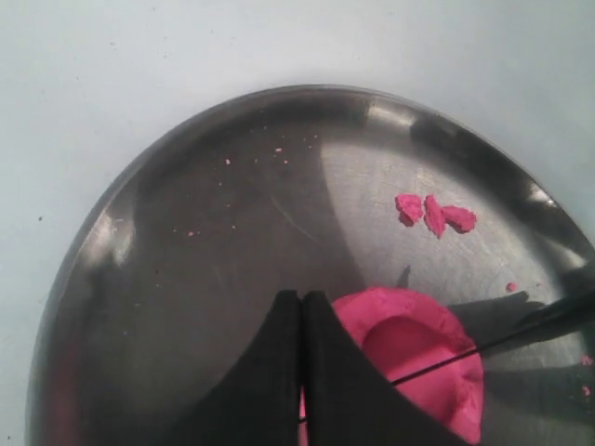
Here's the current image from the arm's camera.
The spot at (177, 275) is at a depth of 0.171 m.
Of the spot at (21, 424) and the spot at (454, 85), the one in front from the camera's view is the spot at (21, 424).
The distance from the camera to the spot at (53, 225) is 0.166 m.
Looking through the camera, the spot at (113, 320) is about 0.153 m away.
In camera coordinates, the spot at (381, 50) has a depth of 0.283 m.
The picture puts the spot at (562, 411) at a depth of 0.204 m.
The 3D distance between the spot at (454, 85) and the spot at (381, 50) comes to 0.052 m.
